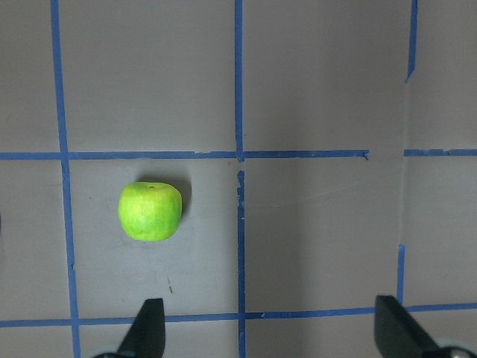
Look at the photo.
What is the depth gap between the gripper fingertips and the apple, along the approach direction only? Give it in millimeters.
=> Estimated 252 millimeters.
